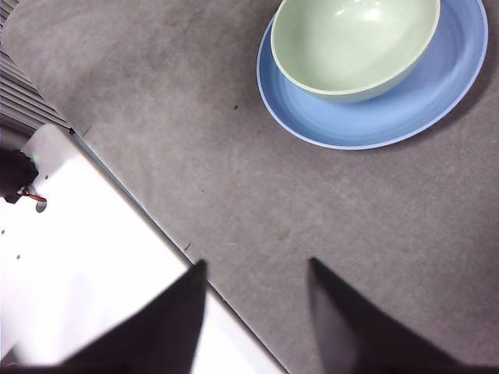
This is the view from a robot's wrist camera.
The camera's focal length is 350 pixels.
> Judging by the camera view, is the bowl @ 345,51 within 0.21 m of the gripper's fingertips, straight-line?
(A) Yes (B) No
(B)
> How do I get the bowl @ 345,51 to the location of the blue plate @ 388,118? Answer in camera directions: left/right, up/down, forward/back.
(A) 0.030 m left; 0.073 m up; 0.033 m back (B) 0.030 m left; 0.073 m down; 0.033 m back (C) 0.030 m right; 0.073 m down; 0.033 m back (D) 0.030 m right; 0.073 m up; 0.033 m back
(C)
